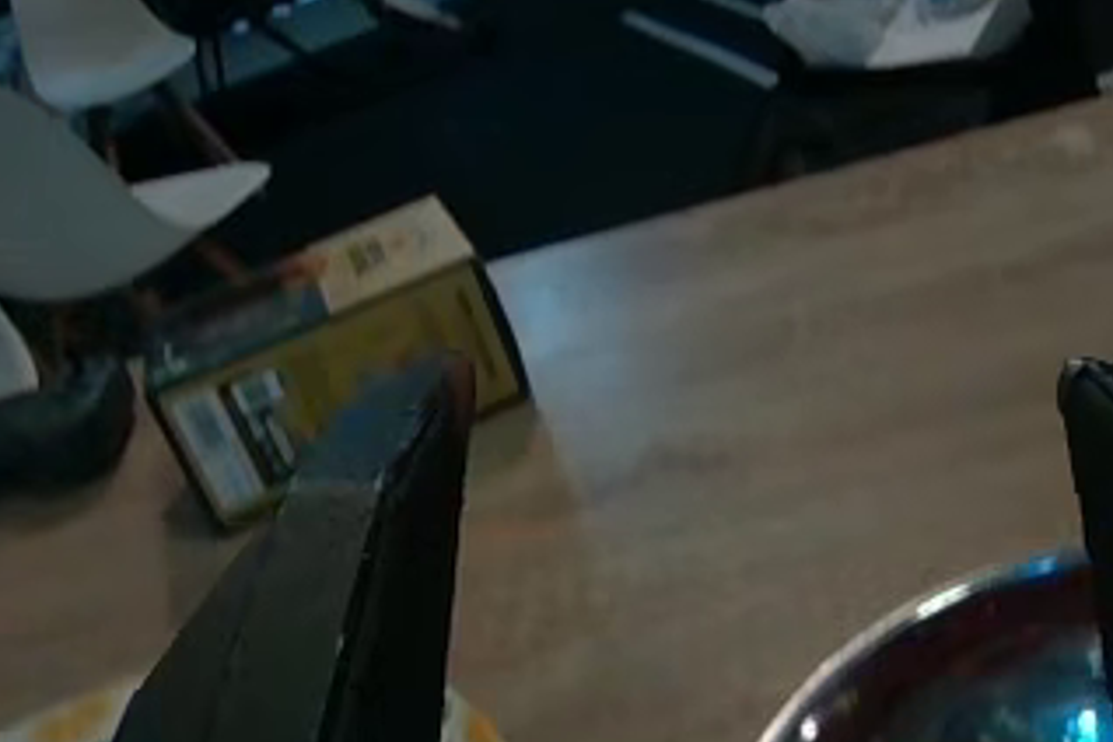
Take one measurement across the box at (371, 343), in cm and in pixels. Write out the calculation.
Real span ≈ 13.1 cm
Endpoints: (169, 436), (490, 289)
Span in pixels = √((490 − 169)² + (436 − 289)²) = 353 px
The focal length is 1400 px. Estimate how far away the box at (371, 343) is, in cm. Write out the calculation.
Depth = focal length × real span ÷ span in pixels = 1400 × 13.1 ÷ 353 = 52.0 cm
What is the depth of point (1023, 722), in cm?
27.2
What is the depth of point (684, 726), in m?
0.368
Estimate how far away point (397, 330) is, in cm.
53.2
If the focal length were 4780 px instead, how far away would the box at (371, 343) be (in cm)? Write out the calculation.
Depth = focal length × real span ÷ span in pixels = 4780 × 13.1 ÷ 353 = 177.4 cm
